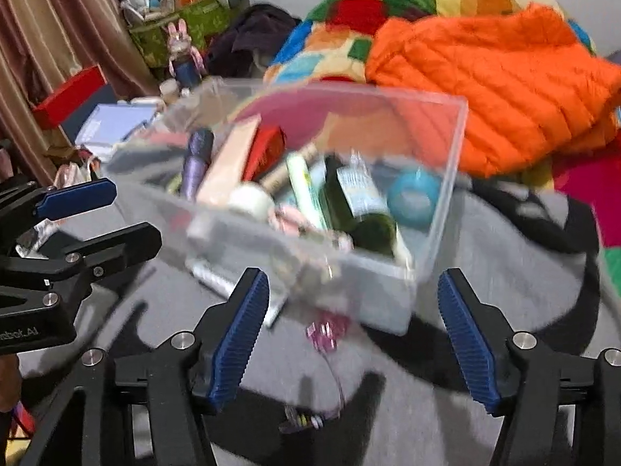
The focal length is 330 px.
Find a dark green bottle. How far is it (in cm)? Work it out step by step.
Position in the image: (352, 203)
Opposite edges: (328, 224), (380, 195)
Size in the image = √((380 - 328)² + (224 - 195)²) = 60 px
True size ≈ 3.9 cm
Distance from the camera = focal length × true size / size in the image = 330 × 3.9 / 60 = 21.4 cm
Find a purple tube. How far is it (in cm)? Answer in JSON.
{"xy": [201, 143], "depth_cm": 28.0}
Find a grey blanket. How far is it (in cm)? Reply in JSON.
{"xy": [403, 460], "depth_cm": 12.6}
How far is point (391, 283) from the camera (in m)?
0.144
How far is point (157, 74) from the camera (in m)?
1.702
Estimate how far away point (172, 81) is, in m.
1.008
